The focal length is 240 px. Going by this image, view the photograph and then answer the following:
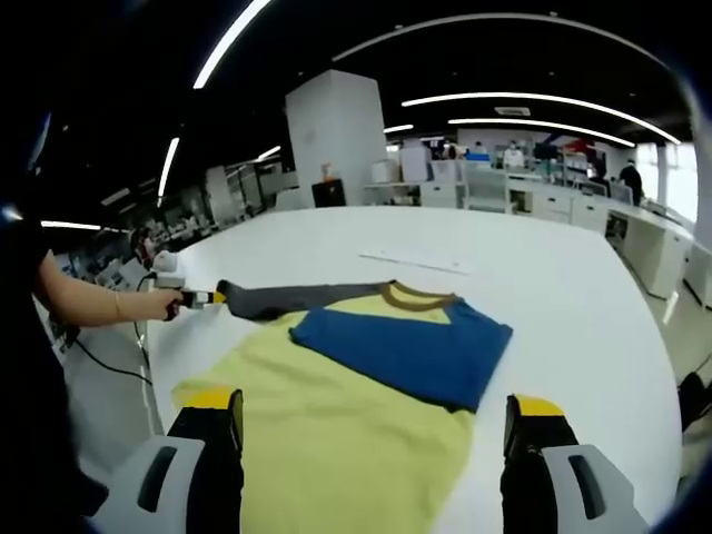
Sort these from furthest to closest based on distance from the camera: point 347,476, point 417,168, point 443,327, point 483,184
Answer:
point 417,168 → point 483,184 → point 443,327 → point 347,476

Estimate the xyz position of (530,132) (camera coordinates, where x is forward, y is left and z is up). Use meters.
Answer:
(4.095, -4.176, 3.992)

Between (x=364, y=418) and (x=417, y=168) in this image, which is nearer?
(x=364, y=418)

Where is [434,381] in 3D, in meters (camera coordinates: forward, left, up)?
(0.243, -0.073, -0.106)

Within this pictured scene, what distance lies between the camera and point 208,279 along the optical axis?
663 millimetres

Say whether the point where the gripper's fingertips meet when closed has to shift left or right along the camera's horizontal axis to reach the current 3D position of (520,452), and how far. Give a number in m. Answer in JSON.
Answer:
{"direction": "right", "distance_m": 0.042}

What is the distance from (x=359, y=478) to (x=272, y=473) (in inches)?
3.47

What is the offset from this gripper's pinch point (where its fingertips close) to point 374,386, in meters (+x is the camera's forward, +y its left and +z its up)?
(0.128, 0.005, -0.060)

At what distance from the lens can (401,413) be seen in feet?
0.717

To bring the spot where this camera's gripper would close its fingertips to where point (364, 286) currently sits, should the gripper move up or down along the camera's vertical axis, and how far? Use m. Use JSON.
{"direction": "up", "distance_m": 0.055}

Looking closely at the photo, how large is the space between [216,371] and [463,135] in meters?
6.977

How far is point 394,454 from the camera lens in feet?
0.584

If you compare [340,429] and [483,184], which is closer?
[340,429]

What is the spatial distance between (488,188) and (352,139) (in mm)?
2086

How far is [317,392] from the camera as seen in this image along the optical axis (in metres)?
0.258

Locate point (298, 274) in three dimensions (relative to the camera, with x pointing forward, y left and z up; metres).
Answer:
(0.579, 0.178, 0.031)

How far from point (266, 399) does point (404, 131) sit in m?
6.432

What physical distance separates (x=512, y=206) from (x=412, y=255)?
204.4 centimetres

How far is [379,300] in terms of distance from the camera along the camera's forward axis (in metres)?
0.410

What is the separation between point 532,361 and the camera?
0.788ft

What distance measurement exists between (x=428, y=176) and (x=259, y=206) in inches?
164.76

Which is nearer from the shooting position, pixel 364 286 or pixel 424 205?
pixel 364 286

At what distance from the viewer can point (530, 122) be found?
3.892m

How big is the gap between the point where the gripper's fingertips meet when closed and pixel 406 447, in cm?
11.3

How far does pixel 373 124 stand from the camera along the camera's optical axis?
3.185 m

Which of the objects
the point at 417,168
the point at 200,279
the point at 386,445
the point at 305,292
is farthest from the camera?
the point at 417,168

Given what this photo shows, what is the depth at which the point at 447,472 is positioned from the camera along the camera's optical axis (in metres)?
0.152
